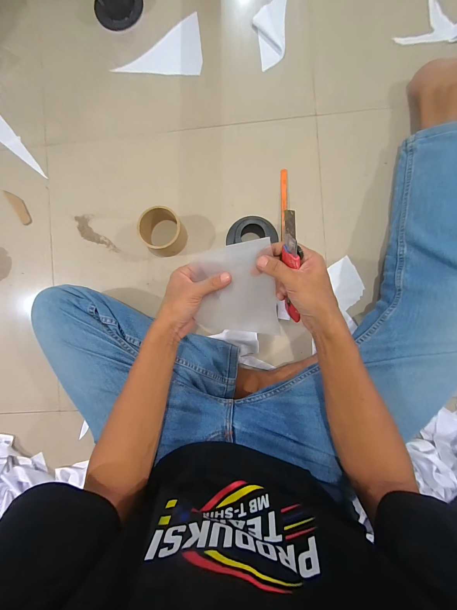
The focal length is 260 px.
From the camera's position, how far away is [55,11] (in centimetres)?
59.8

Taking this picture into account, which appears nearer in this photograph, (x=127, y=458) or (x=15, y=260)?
(x=127, y=458)

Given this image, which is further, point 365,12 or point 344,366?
point 365,12

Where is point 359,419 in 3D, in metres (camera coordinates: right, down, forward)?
(0.169, 0.147, 0.328)

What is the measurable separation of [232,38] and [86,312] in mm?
662

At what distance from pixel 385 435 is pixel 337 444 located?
7.2cm

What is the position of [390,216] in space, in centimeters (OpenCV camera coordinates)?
(33.0, -18.0, 51.9)

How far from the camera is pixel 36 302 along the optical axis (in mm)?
446

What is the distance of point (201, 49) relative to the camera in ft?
1.859

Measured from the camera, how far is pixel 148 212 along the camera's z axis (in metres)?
0.508

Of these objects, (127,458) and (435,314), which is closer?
(127,458)

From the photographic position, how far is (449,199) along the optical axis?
0.436 m

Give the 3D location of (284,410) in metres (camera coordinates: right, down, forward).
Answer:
(0.092, 0.173, 0.421)

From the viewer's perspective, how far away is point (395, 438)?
1.076ft

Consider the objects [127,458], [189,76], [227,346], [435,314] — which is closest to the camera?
[127,458]

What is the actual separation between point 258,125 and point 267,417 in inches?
23.22

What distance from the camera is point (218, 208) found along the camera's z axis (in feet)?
1.832

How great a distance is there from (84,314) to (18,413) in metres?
0.349

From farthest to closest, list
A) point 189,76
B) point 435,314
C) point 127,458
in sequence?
point 189,76
point 435,314
point 127,458

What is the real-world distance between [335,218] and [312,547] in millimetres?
529

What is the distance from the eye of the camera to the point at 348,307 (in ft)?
1.732

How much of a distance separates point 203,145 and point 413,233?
0.462m

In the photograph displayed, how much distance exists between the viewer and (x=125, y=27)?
58.8 centimetres
